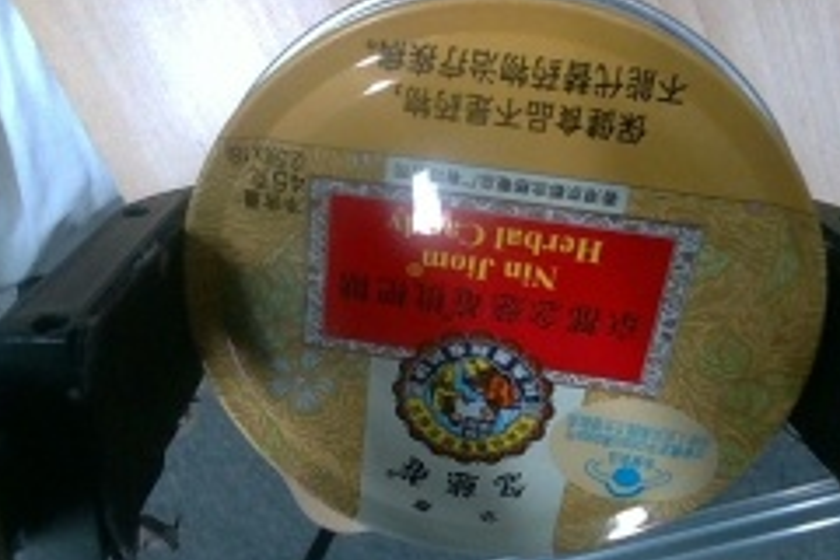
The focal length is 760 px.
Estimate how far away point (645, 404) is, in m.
0.083
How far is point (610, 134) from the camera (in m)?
0.074
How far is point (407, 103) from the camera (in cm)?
7.6
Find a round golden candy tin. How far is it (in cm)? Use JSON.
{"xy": [505, 246], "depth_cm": 7.9}
